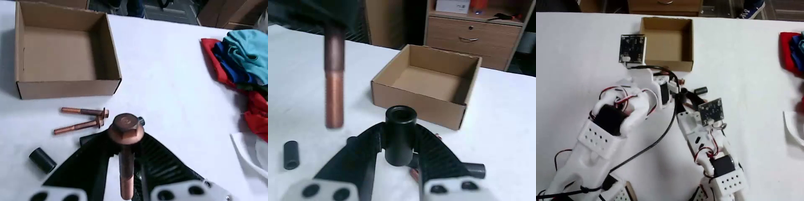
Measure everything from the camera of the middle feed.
Operator: Give me a length estimate for the held bolt at [334, 92]. I need it in millimetres.
Robot: Around 52 millimetres long.
Operator: Length of the straight line joining the held bolt at [334, 92] and the black sleeve at [400, 134]? I need it in millimetres.
Robot: It comes to 48 millimetres.
Operator: What's the depth of the held bolt at [334, 92] in this frame? I need it in millimetres.
Robot: It's roughly 96 millimetres from the lens.
